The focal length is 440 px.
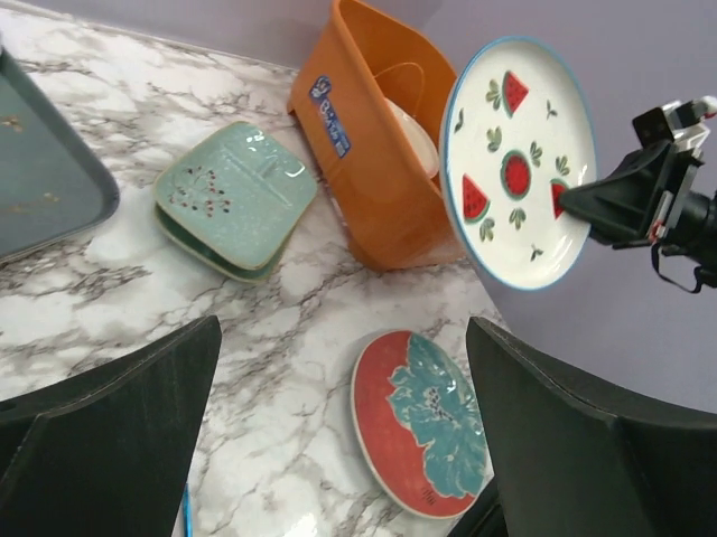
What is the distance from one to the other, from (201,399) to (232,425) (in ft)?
0.929

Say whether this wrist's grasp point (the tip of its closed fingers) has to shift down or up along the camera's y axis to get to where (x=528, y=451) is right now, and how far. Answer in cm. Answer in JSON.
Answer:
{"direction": "down", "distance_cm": 2.1}

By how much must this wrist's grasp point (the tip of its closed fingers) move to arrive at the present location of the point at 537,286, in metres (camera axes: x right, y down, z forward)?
(0.152, -0.008, 0.214)

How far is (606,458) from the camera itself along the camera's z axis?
66 millimetres

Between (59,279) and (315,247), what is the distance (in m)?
0.286

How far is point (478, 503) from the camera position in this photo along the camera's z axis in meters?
0.535

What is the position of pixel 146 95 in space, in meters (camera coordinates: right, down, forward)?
(-0.256, -0.212, 0.517)

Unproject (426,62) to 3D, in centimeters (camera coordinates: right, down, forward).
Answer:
(11.2, -36.7, 75.4)

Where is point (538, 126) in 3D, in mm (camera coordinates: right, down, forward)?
(155, -129, 383)

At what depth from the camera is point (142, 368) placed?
0.099 meters

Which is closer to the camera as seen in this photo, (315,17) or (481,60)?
(481,60)

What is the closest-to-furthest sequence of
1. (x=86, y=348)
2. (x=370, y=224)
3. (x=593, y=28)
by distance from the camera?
1. (x=86, y=348)
2. (x=370, y=224)
3. (x=593, y=28)

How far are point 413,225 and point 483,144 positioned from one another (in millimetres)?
190

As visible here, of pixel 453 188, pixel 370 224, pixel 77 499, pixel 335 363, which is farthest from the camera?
pixel 370 224

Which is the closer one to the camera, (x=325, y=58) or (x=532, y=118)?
(x=532, y=118)

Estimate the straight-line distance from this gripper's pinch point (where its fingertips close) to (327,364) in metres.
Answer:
0.354

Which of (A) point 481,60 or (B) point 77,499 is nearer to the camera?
(B) point 77,499

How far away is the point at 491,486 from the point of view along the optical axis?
0.565 meters

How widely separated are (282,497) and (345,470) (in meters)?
0.075

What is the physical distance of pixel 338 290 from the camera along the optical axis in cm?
56.0

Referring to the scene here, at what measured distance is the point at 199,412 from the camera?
13.3cm

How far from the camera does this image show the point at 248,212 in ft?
1.617

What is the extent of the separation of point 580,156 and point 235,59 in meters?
0.518

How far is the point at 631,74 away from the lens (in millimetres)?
635

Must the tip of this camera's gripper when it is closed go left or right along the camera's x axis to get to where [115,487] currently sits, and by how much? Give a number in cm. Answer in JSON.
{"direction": "left", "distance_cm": 4.3}

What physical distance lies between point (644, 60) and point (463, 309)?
1.465 feet

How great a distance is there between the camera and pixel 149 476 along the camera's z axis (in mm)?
101
